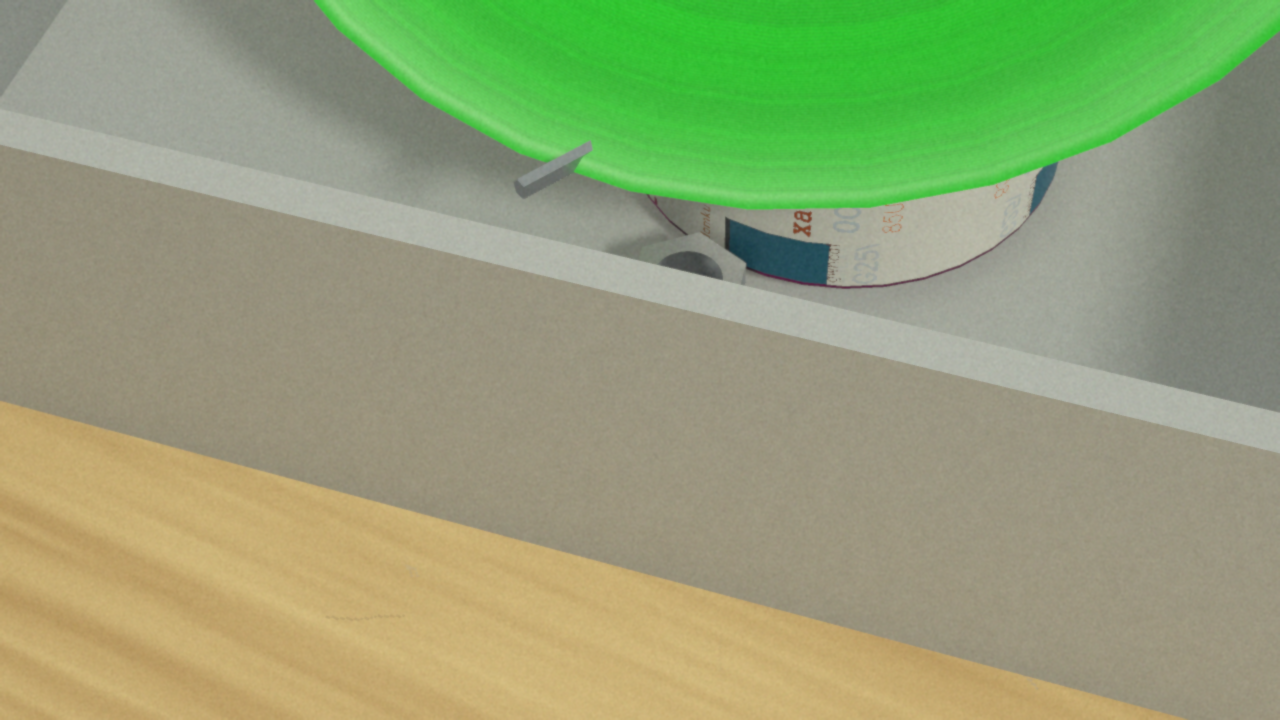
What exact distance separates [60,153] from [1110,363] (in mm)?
185

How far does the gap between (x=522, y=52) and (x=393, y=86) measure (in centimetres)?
6.4

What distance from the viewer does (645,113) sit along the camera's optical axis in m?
0.36

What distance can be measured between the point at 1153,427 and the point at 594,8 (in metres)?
0.14

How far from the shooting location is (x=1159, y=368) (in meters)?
0.38

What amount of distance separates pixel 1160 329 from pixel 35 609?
0.670 ft

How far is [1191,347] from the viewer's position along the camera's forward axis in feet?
1.26

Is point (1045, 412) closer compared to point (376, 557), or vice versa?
point (1045, 412)

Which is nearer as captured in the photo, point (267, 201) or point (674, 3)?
point (267, 201)

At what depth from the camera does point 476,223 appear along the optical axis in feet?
1.02

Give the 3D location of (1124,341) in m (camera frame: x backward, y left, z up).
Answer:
(-0.386, -0.088, 0.003)

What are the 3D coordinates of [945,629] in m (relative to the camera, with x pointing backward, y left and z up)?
(-0.345, -0.050, -0.044)

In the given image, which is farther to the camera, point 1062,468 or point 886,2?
point 886,2

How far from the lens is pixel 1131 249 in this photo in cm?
39.9

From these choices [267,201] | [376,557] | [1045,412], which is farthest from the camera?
[376,557]

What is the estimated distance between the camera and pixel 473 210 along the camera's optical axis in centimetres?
40.8

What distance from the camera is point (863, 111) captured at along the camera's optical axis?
36.2cm

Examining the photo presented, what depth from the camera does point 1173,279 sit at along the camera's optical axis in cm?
39.4

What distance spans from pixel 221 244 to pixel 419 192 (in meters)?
0.09

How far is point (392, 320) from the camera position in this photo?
1.069 feet

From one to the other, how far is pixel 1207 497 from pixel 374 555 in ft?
0.47

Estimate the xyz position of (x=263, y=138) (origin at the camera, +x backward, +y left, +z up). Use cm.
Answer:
(-42.0, 7.4, 4.4)

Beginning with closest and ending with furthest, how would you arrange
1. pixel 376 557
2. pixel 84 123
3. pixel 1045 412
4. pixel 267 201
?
pixel 1045 412
pixel 267 201
pixel 376 557
pixel 84 123
